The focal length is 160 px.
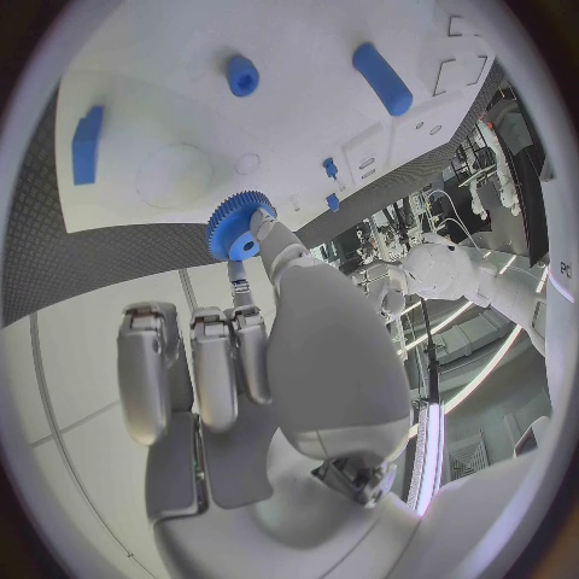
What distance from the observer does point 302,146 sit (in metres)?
0.136

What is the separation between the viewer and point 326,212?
0.365m

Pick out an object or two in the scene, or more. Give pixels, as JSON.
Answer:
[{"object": "gear", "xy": [235, 228]}, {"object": "board", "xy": [168, 109]}]

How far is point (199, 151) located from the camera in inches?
3.66

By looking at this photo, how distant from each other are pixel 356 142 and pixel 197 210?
0.629ft

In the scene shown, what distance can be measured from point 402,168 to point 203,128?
14.70 inches

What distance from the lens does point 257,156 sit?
0.127 m

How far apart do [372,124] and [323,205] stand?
0.619ft

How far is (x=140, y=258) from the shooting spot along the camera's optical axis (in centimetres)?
17.1

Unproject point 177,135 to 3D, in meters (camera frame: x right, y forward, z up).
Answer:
(-0.067, 0.072, 0.078)

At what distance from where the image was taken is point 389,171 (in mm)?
247

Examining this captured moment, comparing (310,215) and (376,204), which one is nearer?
(310,215)

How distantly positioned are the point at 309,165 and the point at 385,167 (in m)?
0.165

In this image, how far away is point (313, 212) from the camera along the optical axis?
1.072 feet

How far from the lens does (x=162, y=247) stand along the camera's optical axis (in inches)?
7.26

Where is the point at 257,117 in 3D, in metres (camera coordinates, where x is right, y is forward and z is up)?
(-0.019, 0.089, 0.096)

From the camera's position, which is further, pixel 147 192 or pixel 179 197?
pixel 179 197
